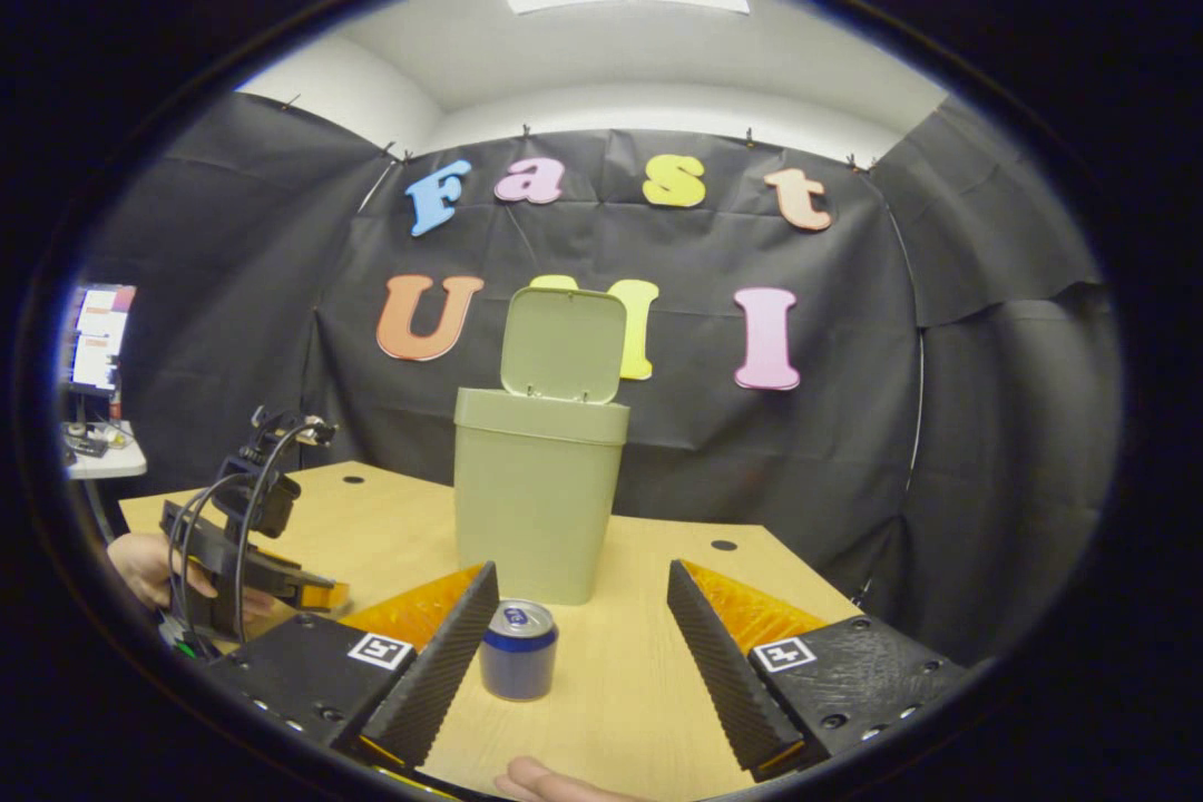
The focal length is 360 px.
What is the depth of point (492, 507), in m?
0.39
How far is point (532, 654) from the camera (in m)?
0.20
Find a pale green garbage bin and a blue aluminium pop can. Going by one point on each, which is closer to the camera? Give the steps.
Pale green garbage bin: pixel (538, 427), depth ≈ 37.7 cm
Blue aluminium pop can: pixel (519, 642), depth ≈ 19.4 cm
Comparison: 19.4 < 37.7
Closer to the camera: blue aluminium pop can
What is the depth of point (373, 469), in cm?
87.2
